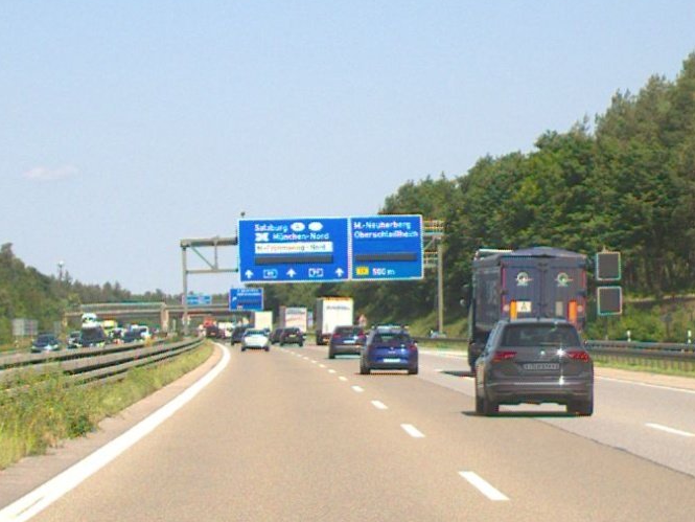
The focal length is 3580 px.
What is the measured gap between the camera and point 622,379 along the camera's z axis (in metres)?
57.2

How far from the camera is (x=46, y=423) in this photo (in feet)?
133

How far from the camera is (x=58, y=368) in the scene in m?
49.4

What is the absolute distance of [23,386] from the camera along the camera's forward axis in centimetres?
4156
